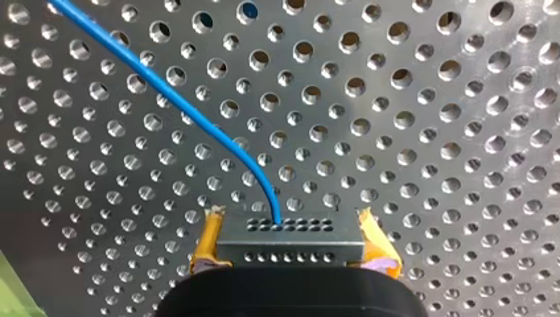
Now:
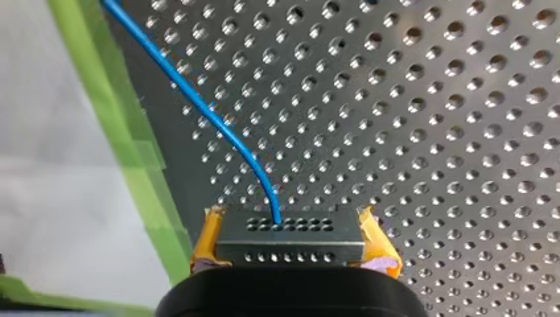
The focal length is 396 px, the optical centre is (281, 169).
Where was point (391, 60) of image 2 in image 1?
[240, 90]
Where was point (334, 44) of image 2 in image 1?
[171, 75]
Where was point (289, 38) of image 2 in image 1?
[115, 71]
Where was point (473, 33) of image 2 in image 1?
[322, 55]
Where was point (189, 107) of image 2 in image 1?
[12, 162]
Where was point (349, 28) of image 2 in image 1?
[183, 55]
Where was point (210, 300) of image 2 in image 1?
on the gripper
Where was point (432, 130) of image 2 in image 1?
[301, 166]
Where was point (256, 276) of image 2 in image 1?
on the gripper
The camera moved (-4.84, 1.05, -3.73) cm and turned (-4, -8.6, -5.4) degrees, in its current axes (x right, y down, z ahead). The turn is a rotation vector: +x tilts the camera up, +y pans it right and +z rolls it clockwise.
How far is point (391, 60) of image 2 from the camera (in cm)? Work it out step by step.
In image 1: (240, 90)
Lens distortion: small
With the camera's turn undone = (240, 90) rotated by (4, 8.6, 5.4) degrees = (308, 60)
Disparity in x = 308 − 391 = -83 px
Pixels from centre = 308 − 281 = 27 px
Depth = (focal length × move right − pixels from centre × move ahead) ÷ disparity = (396 × (-4.84) − 27 × (-3.73)) ÷ (-83) = (-1916.64 − (-100.71)) ÷ (-83) = -1815.93 ÷ (-83) = 21.9 cm
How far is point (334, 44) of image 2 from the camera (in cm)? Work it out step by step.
In image 1: (171, 75)
Lens distortion: small
With the camera's turn undone = (171, 75) rotated by (4, 8.6, 5.4) degrees = (242, 41)
Disparity in x = 242 − 334 = -92 px
Pixels from centre = 242 − 281 = -39 px
Depth = (focal length × move right − pixels from centre × move ahead) ÷ disparity = (396 × (-4.84) − (-39) × (-3.73)) ÷ (-92) = (-1916.64 − 145.47) ÷ (-92) = -2062.11 ÷ (-92) = 22.4 cm
